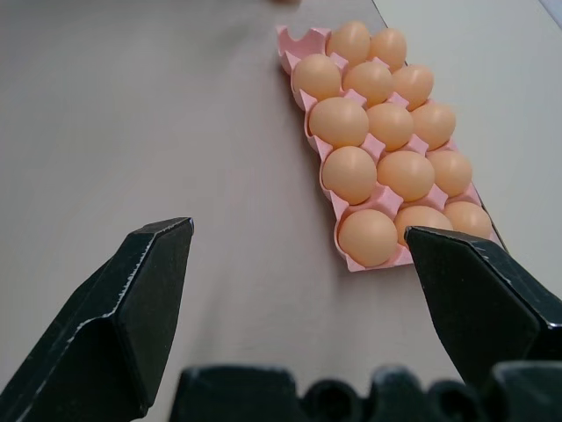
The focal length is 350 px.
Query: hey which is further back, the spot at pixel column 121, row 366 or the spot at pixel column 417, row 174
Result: the spot at pixel column 417, row 174
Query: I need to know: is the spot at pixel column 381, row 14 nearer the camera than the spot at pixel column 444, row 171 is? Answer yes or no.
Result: no
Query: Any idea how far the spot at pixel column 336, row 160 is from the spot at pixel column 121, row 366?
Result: 203 mm
